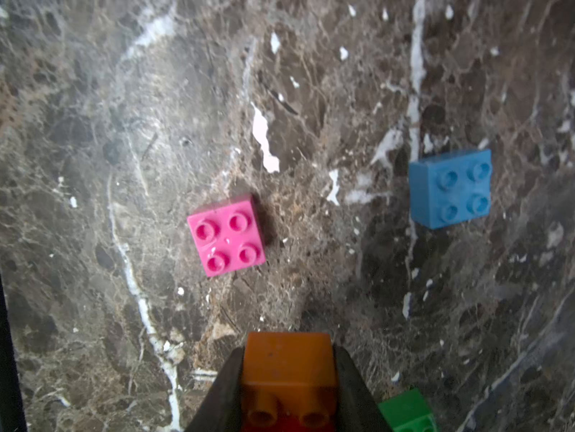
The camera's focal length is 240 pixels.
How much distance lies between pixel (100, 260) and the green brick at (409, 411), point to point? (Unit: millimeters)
Measured in 3D, the distance from pixel (100, 260) to the green brick at (409, 411) is 226 mm.
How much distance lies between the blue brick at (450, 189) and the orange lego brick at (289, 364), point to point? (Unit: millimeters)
Measured in 3D, the distance from the blue brick at (450, 189) to the orange lego brick at (289, 364) is 107 mm.
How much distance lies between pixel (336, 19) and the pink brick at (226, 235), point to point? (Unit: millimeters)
Measured in 3D, the distance from pixel (336, 19) to the pink brick at (226, 235) is 109 mm.
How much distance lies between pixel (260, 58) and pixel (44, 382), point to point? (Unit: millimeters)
Measured in 3D, the distance from pixel (260, 58) to pixel (44, 382) is 230 mm.
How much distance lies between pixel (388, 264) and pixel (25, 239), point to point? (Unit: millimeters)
Measured in 3D, the distance from pixel (388, 264) to pixel (25, 239) is 209 mm.
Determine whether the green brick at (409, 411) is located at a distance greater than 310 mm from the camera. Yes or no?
No
